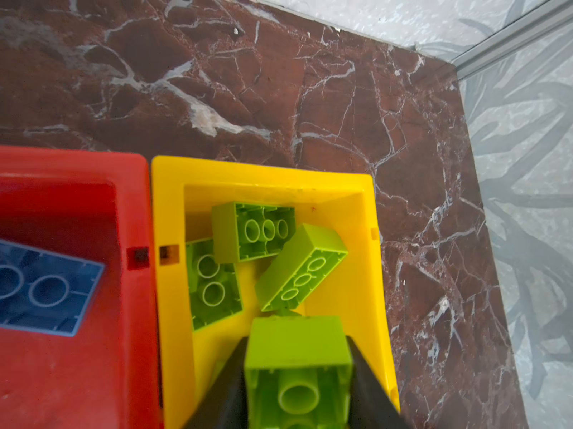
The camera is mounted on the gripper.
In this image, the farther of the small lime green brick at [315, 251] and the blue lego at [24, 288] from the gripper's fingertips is the blue lego.
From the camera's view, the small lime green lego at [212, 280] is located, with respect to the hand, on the left.
